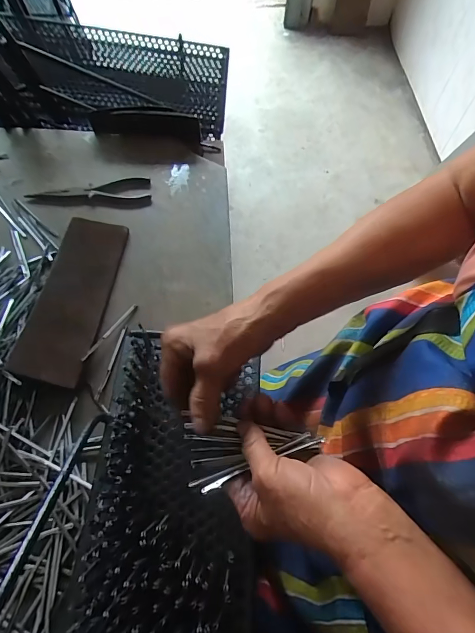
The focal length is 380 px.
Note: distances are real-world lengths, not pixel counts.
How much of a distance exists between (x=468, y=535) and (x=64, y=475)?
280 millimetres

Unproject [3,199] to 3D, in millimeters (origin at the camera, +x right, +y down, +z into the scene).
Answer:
(-368, -185, 596)

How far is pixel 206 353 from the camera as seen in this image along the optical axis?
29.8cm

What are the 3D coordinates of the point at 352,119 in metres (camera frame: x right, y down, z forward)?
(0.454, -0.781, 1.502)

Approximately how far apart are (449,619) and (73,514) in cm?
34.0

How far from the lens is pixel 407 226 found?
322mm

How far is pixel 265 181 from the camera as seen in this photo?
4.404 ft

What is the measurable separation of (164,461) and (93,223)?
375 millimetres

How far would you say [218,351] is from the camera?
0.970 ft

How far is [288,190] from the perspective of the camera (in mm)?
1321

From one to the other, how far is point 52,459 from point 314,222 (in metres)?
1.095

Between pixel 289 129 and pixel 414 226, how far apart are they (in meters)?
1.330

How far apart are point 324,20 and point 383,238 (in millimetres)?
2098

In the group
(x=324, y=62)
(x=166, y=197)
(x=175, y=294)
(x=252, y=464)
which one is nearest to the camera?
(x=252, y=464)

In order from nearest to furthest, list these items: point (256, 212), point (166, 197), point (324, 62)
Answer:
point (166, 197), point (256, 212), point (324, 62)

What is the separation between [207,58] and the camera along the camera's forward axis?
709 millimetres

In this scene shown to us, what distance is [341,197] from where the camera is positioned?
1336 millimetres

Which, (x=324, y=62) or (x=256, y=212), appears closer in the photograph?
(x=256, y=212)

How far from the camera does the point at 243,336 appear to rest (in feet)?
0.987

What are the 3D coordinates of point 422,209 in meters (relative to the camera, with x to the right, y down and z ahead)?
(0.157, -0.091, 0.323)

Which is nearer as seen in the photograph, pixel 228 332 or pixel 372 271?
pixel 228 332

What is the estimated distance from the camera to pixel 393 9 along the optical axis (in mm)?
1797

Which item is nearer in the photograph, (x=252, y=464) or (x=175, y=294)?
(x=252, y=464)
